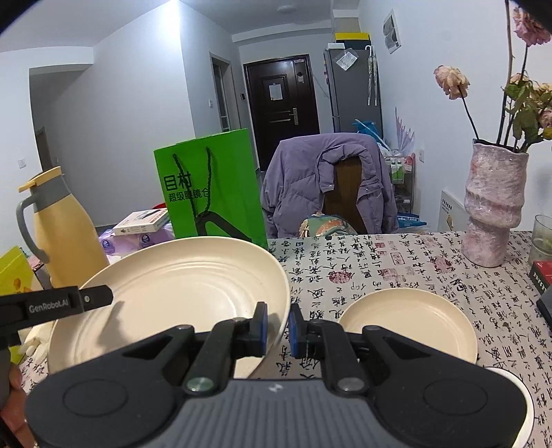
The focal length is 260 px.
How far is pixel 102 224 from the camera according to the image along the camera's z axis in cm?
321.6

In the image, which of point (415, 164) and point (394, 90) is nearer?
point (415, 164)

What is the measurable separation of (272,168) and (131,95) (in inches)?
97.59

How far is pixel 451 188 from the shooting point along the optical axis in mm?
1163

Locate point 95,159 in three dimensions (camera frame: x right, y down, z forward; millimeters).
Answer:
(-2501, -1225, 2725)

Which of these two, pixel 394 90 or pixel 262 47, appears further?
pixel 262 47

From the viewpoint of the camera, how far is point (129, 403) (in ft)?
0.137

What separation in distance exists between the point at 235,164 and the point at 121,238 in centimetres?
36.6

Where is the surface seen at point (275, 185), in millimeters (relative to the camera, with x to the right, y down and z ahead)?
(-4, -281, 1123)

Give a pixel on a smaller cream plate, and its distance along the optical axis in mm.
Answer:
[411,324], 331 mm

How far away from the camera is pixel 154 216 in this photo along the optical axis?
21.68 inches

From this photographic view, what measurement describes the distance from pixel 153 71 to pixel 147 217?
2.665 meters

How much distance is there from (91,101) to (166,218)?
3.386 meters

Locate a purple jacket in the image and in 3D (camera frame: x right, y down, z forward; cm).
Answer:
[331, 186], at (23.7, -26.8, 107.0)

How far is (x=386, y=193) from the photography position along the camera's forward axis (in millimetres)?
1062

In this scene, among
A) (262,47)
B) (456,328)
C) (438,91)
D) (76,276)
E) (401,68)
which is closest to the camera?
(456,328)

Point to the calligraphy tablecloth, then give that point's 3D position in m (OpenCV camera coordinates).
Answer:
[397, 265], at (0.236, 0.034, 0.465)

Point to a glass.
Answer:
(542,238)

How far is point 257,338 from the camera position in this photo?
9.0cm

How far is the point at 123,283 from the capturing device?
0.203 meters

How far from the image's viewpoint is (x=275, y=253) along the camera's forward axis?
57.3 centimetres
